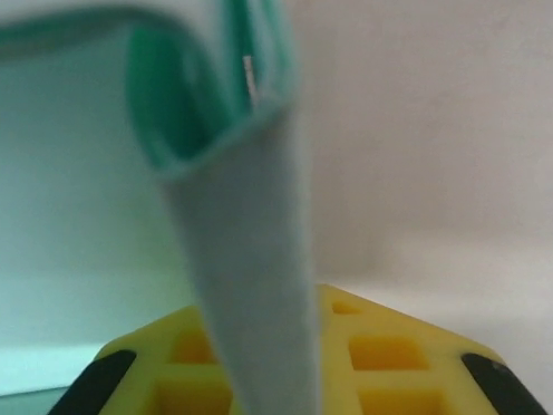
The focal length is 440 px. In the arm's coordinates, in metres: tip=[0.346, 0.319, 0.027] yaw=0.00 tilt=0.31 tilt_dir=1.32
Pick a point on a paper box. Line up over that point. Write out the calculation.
Paper box: at (256, 248)
Spot straight below the gripper: (296, 284)
Offset right in the image: about -0.009 m
Offset up in the image: about 0.011 m
Image right, in the arm's axes = (cos(yaw), sin(yaw)) = (cos(0.00), sin(0.00)) = (1.000, 0.000)
Image up, in the arm's axes = (-sin(yaw), cos(yaw)) = (0.000, 1.000)
Move = offset right * image right + offset up * image up = -0.009 * (1.000, 0.000) + 0.011 * (0.000, 1.000) = (-0.009, 0.011) m
Target = tip + move = (0.346, 0.319) + (-0.009, 0.011) = (0.337, 0.330) m
Distance to move = sqrt((-0.009)^2 + 0.011^2) = 0.014 m
Lined up before moving (within 0.02 m)? 0.014 < 0.02, so yes
